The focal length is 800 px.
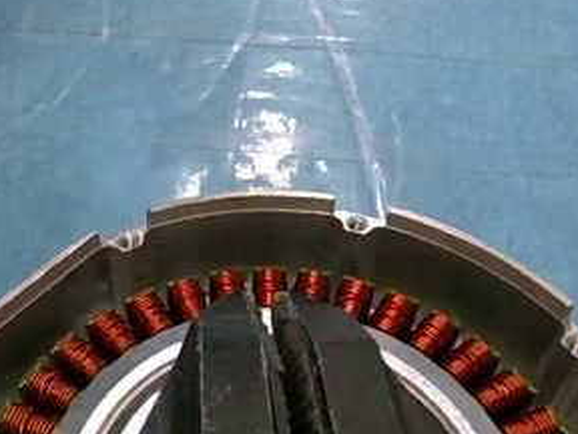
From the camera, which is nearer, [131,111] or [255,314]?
[255,314]

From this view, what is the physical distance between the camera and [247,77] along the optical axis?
0.202m

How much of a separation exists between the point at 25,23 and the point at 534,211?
0.140 meters

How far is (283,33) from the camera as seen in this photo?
21.5 cm

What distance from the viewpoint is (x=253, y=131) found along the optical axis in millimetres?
188

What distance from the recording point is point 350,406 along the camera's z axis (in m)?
0.071

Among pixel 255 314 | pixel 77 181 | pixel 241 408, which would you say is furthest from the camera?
pixel 77 181

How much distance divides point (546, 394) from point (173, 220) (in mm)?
62

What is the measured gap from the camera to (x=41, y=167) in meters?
0.174

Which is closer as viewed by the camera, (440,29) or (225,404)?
(225,404)

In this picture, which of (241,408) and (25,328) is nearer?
(241,408)

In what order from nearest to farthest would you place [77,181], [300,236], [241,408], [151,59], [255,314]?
[241,408] → [255,314] → [300,236] → [77,181] → [151,59]

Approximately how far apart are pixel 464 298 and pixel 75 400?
0.207 feet

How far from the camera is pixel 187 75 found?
201mm

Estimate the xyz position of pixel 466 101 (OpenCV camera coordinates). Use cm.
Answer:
(4.2, -2.7, 19.8)

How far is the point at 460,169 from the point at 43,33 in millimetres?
115

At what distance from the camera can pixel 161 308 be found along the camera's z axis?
0.125 m

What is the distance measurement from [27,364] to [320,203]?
0.173 ft

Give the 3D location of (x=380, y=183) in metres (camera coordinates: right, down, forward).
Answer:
(0.019, -0.007, 0.177)

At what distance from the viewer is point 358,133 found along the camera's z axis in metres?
0.189

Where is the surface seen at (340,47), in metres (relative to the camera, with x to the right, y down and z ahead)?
(0.013, -0.044, 0.212)

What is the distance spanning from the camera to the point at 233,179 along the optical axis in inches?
6.91

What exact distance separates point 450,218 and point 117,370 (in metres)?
0.084
